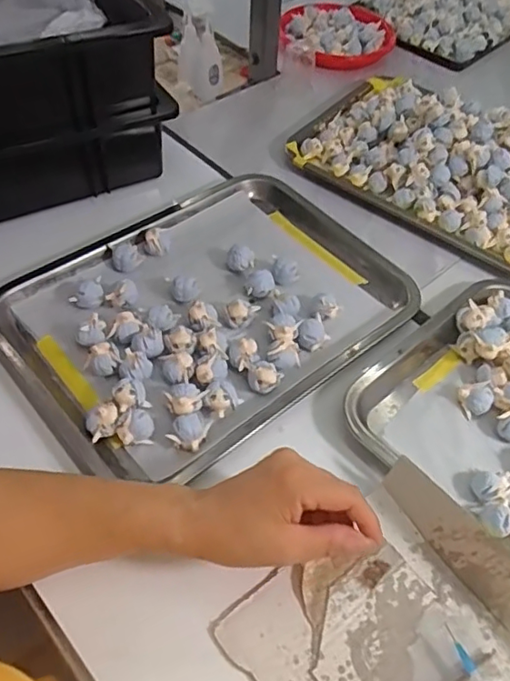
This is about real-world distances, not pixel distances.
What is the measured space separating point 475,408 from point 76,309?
0.372 meters

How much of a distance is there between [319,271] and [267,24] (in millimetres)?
432

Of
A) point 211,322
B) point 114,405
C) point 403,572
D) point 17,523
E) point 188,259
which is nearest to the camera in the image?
point 17,523

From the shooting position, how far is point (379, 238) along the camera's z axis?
64.1cm

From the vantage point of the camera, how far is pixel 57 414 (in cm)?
45.7

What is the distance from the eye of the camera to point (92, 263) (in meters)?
0.563

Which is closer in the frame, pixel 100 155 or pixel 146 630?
pixel 146 630

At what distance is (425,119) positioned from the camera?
0.685 m

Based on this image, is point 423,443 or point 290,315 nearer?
point 423,443

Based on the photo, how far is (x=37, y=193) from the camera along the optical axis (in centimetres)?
61.5

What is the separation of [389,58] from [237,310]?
59.5 cm

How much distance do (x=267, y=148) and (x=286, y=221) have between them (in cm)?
12.1

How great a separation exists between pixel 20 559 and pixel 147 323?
0.738 feet

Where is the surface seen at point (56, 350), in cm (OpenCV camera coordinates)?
(-17.3, 0.9, 50.0)

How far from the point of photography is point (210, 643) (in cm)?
36.9

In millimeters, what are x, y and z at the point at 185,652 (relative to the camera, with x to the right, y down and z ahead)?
(-46, 203, 367)

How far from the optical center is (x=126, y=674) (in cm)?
36.2

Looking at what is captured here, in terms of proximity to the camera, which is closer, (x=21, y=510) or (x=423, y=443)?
(x=21, y=510)

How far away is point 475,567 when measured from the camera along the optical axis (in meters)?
0.390

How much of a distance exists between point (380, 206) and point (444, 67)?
0.379 metres

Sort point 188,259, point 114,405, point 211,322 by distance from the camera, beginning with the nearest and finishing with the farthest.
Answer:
point 114,405
point 211,322
point 188,259

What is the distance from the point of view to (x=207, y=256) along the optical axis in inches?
23.26

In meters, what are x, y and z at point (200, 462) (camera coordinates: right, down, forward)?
(-0.042, 0.094, 0.435)
